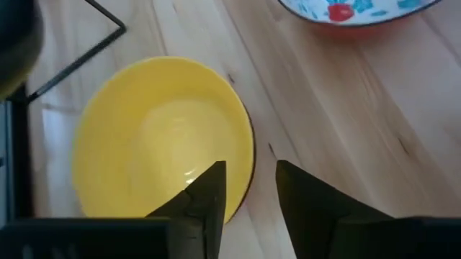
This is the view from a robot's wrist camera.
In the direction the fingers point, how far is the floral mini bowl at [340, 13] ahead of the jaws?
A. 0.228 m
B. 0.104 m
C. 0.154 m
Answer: B
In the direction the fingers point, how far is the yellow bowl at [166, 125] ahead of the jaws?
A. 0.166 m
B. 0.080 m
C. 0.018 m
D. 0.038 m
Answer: B
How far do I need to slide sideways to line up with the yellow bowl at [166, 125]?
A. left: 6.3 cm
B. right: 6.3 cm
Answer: A
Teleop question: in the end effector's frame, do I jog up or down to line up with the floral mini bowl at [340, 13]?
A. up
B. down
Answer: A
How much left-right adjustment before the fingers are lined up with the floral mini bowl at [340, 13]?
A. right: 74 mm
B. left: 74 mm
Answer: A
